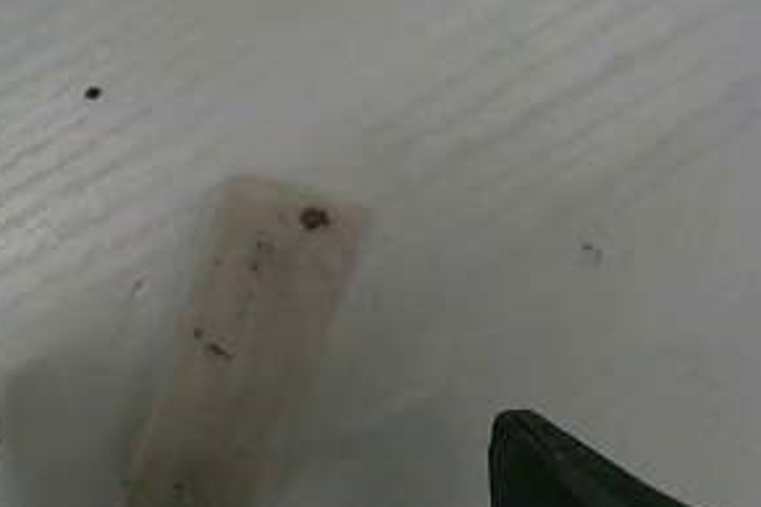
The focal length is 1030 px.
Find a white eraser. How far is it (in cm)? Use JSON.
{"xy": [274, 277], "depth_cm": 15.5}
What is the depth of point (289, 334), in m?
0.157
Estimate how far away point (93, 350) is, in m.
0.158
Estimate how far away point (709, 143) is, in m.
0.160
